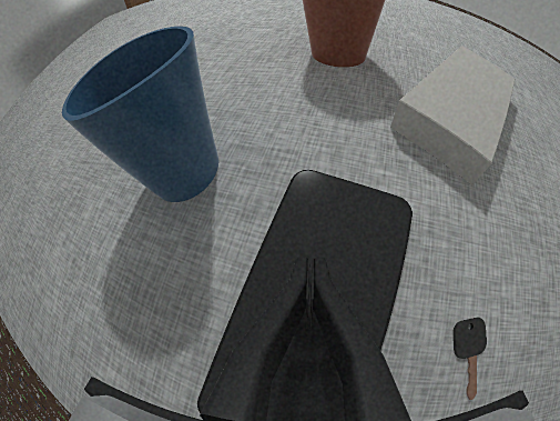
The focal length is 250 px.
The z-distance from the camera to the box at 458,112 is 13.9 cm.
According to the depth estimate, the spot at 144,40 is 11.2 cm from the camera.
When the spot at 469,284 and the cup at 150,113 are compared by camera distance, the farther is the spot at 469,284.
